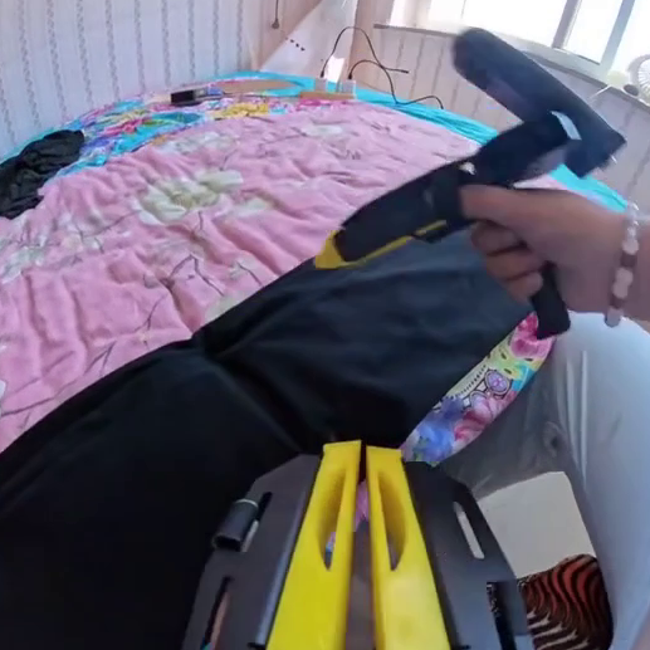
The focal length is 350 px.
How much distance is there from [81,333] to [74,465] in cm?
16.6

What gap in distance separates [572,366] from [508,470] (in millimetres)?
265

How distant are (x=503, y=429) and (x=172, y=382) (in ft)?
1.554

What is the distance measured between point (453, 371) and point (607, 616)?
306 mm

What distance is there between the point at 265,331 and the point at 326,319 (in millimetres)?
59

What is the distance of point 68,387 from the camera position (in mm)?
297

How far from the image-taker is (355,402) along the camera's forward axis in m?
0.300

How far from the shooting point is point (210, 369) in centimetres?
30.9

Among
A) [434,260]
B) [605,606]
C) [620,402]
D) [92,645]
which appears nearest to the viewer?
[92,645]

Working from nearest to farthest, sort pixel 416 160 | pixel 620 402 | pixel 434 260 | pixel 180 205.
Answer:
pixel 620 402 → pixel 434 260 → pixel 180 205 → pixel 416 160

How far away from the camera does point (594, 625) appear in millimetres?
184

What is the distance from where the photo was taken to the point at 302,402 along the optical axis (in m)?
0.292

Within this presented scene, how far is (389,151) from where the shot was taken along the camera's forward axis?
752 mm

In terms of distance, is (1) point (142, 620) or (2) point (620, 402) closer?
(1) point (142, 620)

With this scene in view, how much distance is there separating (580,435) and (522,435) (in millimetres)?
166

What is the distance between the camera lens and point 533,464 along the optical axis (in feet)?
1.613

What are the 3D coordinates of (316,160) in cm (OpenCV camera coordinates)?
(-2.3, -32.5, 68.4)

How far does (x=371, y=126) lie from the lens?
900 millimetres

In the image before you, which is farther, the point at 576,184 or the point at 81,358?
the point at 576,184

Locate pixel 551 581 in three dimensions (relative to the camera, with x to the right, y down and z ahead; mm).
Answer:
(233, 246, 242)

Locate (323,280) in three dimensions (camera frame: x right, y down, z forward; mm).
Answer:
(-2, -47, 386)

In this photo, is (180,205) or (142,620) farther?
(180,205)

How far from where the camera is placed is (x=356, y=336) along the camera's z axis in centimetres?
34.1
